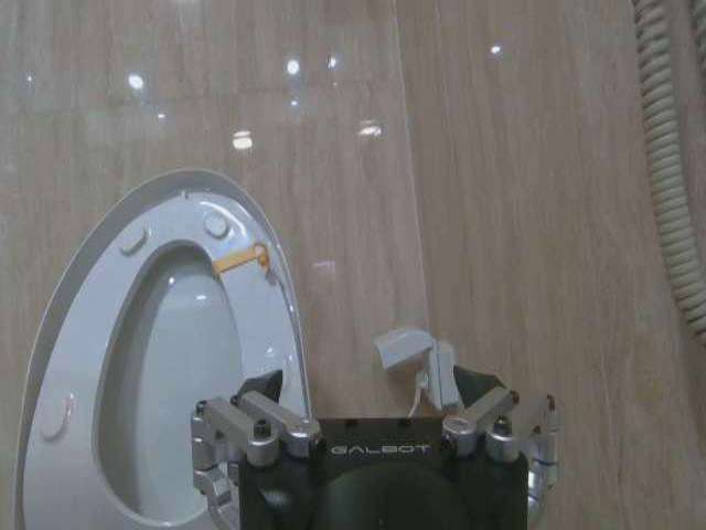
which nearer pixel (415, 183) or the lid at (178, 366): lid at (178, 366)
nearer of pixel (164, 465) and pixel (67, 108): pixel (164, 465)
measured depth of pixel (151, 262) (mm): 559
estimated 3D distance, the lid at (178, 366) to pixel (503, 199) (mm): 532
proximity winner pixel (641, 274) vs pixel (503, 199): pixel (641, 274)
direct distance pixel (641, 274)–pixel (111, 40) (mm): 1065
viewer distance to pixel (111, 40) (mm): 843
